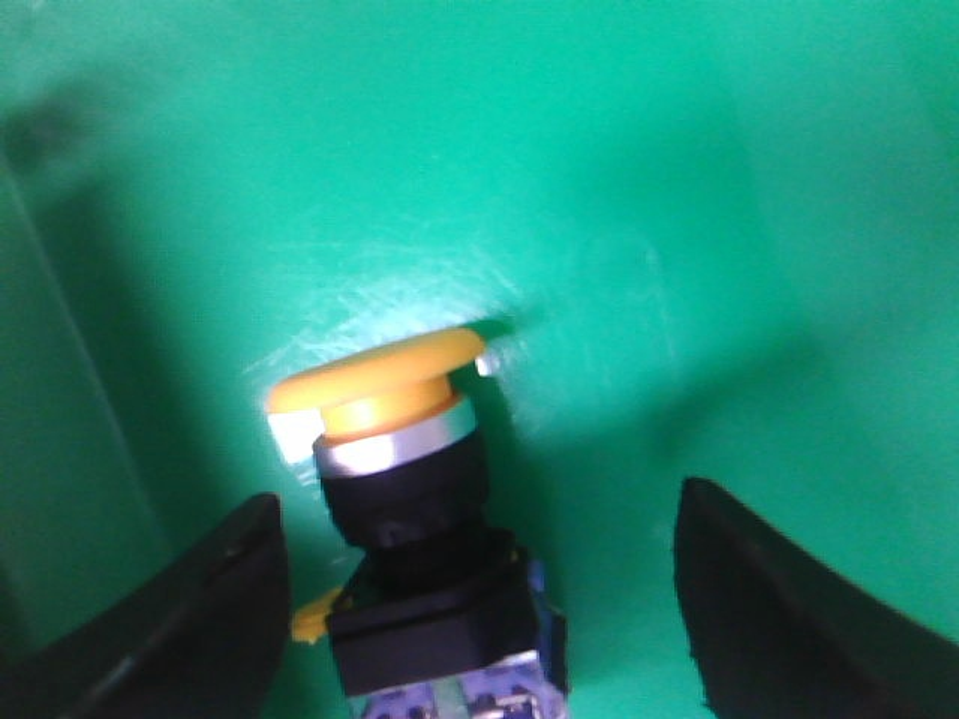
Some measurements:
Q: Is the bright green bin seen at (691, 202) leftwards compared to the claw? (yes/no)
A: no
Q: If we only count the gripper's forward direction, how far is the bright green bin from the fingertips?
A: 5.0 centimeters
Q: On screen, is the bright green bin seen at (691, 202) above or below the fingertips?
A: above
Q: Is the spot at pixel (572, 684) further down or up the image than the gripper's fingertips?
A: down
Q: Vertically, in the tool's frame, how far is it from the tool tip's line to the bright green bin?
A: 4.5 centimeters up
